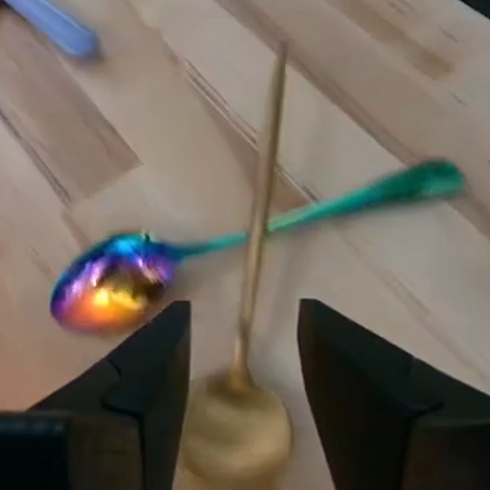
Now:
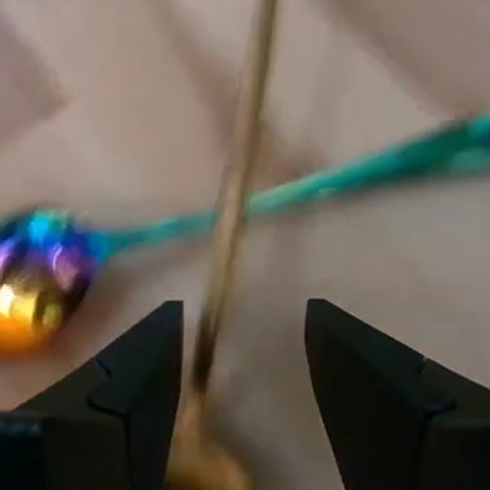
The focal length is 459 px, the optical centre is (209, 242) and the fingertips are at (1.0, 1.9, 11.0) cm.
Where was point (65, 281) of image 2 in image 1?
[147, 281]
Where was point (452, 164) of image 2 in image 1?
[407, 196]
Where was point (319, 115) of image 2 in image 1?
[316, 162]
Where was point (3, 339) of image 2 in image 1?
[106, 320]
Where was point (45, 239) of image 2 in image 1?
[129, 254]
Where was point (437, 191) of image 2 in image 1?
[399, 215]
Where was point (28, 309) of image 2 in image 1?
[123, 300]
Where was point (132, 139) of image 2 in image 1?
[186, 185]
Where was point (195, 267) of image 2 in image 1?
[236, 270]
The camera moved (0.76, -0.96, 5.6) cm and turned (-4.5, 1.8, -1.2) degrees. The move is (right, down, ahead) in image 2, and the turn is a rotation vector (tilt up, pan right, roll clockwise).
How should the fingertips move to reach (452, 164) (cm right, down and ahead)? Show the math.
In image 1: (407, 196)
Lens distortion: small
Without the rotation = (407, 196) rotated by (4.5, -1.8, 1.2) degrees = (393, 164)
Shift in x = 393 - 452 = -59 px
Pixels from centre = 393 - 209 = 184 px
Depth = (focal length * move right - pixels from centre * move ahead) / shift = (459 * 0.76 - 184 * 5.6) / (-59) = (348.84 - 1030.4) / (-59) = -681.56 / (-59) = 11.6 cm
Right of the camera = (x - centre x) * depth / focal length = (452 - 209) * 11.6 / 459 = 6.1 cm
Down from the camera = (y - centre y) * depth / focal length = (164 - 242) * 11.6 / 459 = -2.0 cm
From the fingertips = (right, down, depth) - fingertips = (6.1, -2.0, 11.6) - (1.0, 1.9, 11.0) = (5.1, -3.9, 0.6) cm
Between the fingers? no
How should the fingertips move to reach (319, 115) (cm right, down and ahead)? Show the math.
In image 1: (316, 162)
Lens distortion: small
Without the rotation = (316, 162) rotated by (4.5, -1.8, 1.2) degrees = (305, 127)
Shift in x = 305 - 319 = -14 px
Pixels from centre = 305 - 209 = 96 px
Depth = (focal length * move right - pixels from centre * move ahead) / shift = (459 * 0.76 - 96 * 5.6) / (-14) = (348.84 - 537.6) / (-14) = -188.76 / (-14) = 13.5 cm
Right of the camera = (x - centre x) * depth / focal length = (319 - 209) * 13.5 / 459 = 3.2 cm
Down from the camera = (y - centre y) * depth / focal length = (115 - 242) * 13.5 / 459 = -3.7 cm
From the fingertips = (right, down, depth) - fingertips = (3.2, -3.7, 13.5) - (1.0, 1.9, 11.0) = (2.2, -5.6, 2.5) cm
Between the fingers? no
